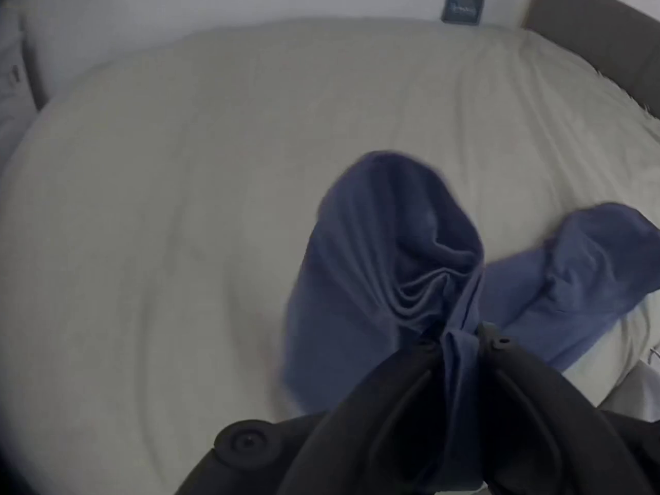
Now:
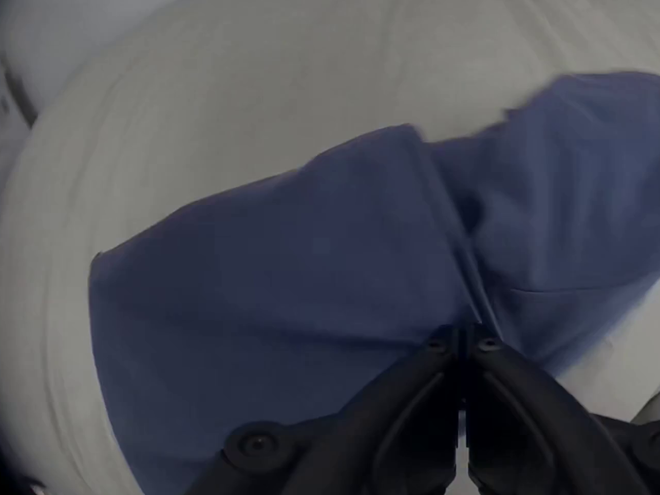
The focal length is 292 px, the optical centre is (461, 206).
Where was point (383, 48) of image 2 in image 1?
[470, 174]
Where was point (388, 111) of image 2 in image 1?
[488, 228]
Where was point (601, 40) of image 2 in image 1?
[593, 165]
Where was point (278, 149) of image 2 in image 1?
hidden
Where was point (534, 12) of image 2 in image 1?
[551, 140]
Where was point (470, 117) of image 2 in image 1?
[530, 234]
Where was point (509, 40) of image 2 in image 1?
[541, 173]
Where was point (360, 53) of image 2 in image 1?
[457, 177]
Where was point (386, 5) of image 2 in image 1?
[457, 126]
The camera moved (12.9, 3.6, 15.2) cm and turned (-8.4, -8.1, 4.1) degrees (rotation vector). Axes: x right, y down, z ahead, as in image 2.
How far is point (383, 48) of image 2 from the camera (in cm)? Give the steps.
Same point in image 1: (470, 174)
Lens distortion: too large to triangulate
Depth ≈ 22.5 cm
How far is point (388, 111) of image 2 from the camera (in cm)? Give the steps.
Same point in image 1: (488, 228)
Lens distortion: small
Without the rotation = (488, 228) rotated by (8.4, 8.1, -4.1) degrees = (531, 182)
Disparity in x = 531 - 388 = 143 px
Pixels from centre = 531 - 461 = 70 px
Depth = (focal length * move right - pixels from centre * move ahead) / disparity = (292 * 12.9 - 70 * 15.2) / 143 = (3766.8 - 1064) / 143 = 2702.8 / 143 = 18.9 cm
